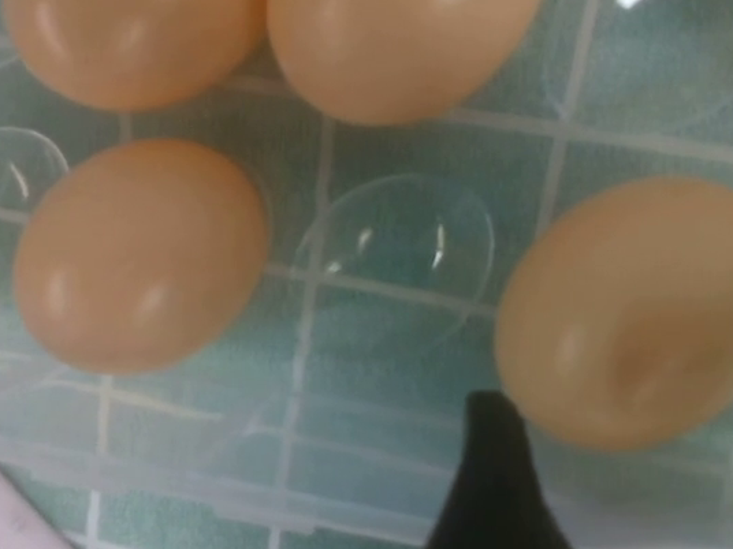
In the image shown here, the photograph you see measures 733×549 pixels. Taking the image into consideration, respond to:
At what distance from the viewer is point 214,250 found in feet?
0.50

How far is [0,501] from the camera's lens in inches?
8.19

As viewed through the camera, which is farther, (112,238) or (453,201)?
(453,201)

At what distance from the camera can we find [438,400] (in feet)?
0.59

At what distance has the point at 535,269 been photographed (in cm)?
14.0

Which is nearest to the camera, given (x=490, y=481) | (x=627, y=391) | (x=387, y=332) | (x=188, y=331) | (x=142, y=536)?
(x=490, y=481)

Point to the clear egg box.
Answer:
(404, 243)

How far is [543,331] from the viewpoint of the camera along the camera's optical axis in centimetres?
13.7

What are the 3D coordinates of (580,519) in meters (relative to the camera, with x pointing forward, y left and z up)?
(0.176, -0.046, -0.053)

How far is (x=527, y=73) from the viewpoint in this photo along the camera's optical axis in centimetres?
16.5

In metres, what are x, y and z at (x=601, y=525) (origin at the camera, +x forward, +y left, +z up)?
(0.175, -0.050, -0.053)

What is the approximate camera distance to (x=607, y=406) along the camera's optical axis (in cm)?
13.3

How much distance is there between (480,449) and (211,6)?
0.09 metres

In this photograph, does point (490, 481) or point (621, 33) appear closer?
point (490, 481)

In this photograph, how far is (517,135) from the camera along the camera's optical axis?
167 mm

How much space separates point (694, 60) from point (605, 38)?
0.055 feet

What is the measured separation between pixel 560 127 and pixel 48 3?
0.10 metres

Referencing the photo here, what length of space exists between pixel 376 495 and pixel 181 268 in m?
0.07
